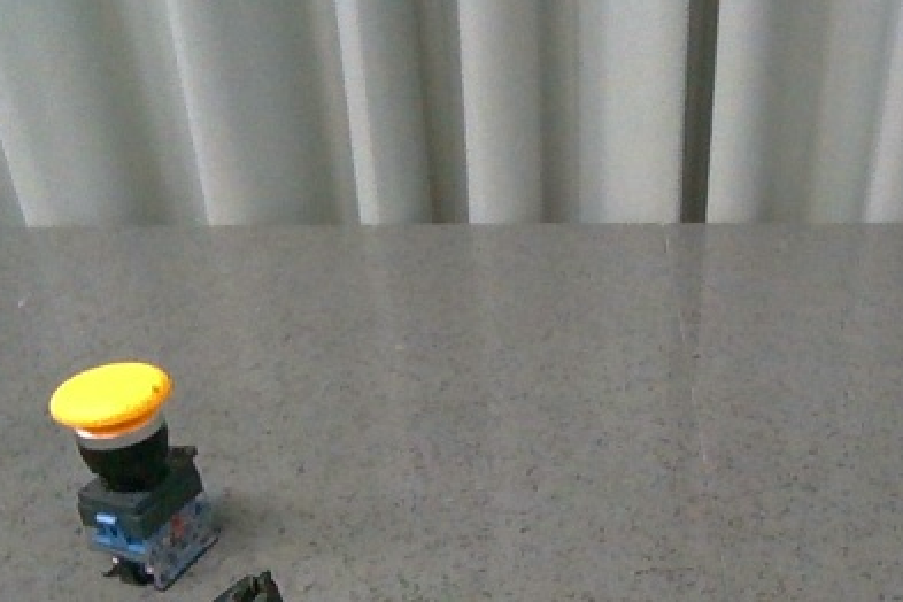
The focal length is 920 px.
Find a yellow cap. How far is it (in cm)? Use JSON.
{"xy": [116, 398], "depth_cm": 31.4}
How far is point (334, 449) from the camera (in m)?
0.422
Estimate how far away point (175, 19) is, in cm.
63.2
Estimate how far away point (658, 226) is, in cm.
67.7
